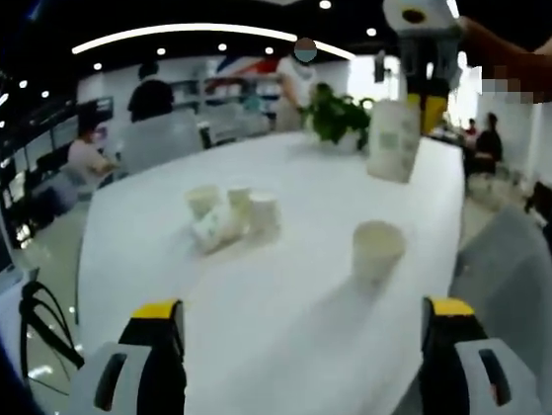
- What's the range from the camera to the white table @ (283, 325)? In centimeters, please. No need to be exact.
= 24
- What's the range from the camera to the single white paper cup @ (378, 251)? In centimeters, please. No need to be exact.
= 22
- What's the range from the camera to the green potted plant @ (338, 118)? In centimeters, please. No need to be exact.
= 79
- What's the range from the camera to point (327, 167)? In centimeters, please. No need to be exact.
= 75
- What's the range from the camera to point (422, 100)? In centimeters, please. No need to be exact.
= 16
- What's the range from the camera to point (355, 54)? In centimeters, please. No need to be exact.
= 426
